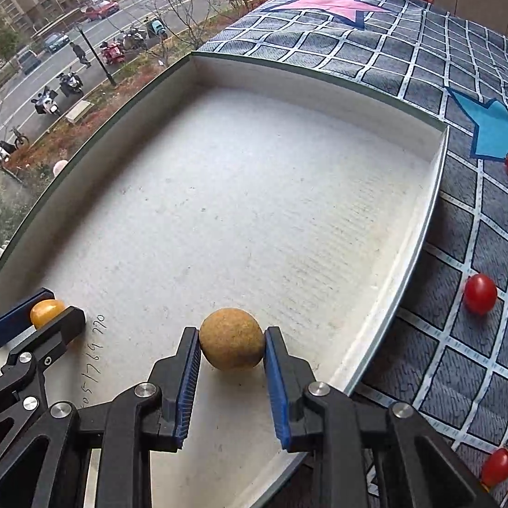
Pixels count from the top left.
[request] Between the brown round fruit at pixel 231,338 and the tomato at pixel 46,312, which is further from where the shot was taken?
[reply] the tomato
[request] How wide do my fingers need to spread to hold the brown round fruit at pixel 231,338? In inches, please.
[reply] roughly 1.0in
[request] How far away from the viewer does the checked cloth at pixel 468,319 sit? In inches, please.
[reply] roughly 4.4in
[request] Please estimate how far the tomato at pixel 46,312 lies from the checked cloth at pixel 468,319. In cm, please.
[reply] roughly 23.8cm
